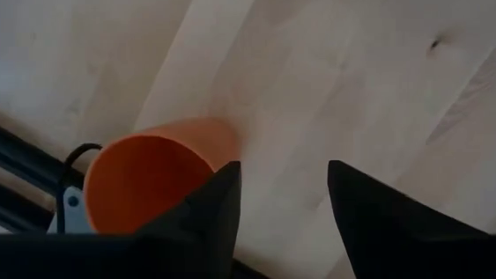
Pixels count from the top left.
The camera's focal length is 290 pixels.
the black frame rail located at (7, 151) side-to-side offset: left 237 millimetres
fingertip plane to the black frame rail located at (7, 151): 135 millimetres
